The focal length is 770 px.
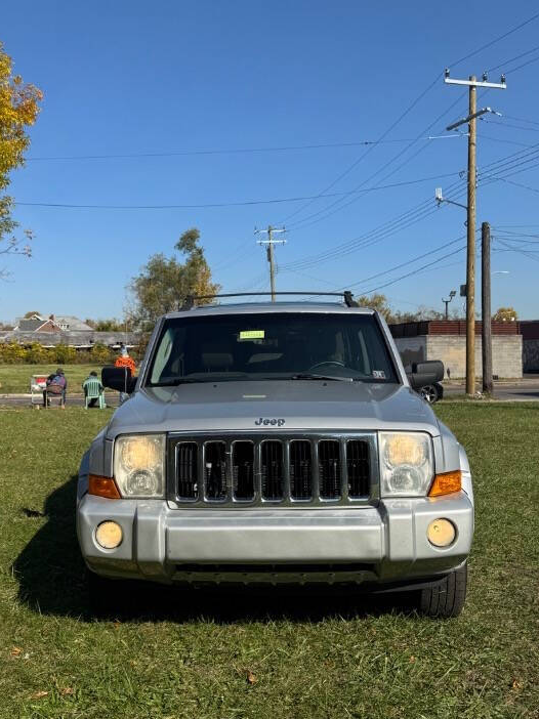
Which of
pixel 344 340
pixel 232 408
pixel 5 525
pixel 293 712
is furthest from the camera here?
pixel 5 525

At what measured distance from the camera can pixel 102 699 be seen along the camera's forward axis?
3.20m

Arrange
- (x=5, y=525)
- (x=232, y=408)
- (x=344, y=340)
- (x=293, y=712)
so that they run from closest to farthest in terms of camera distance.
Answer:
(x=293, y=712) < (x=232, y=408) < (x=344, y=340) < (x=5, y=525)

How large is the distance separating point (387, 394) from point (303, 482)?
2.89ft

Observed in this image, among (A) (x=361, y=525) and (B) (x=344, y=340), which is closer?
(A) (x=361, y=525)

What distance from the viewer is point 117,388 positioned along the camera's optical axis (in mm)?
5337

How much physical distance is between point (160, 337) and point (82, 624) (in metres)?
1.90

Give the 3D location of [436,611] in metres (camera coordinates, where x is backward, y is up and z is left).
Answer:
(-4.10, -1.32, -0.87)

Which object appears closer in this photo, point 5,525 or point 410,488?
point 410,488

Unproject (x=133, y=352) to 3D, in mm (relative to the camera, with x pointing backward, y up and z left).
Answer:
(-69207, 596, 12255)

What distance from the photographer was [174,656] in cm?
366

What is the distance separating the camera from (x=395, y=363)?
15.9 feet

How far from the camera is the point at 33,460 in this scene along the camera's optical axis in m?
9.43

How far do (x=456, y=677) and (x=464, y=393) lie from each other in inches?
1100

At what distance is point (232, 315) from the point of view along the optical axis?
17.2 feet

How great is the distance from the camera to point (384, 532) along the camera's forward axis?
349 centimetres

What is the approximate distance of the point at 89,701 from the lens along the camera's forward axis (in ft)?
10.4

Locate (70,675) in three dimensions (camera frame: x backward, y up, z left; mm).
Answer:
(-3424, -1403, 885)

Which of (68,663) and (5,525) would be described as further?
(5,525)

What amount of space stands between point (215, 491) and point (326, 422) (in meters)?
0.62

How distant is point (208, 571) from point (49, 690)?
84 centimetres

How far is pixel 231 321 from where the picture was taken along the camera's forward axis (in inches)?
205

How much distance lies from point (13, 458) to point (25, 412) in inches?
332
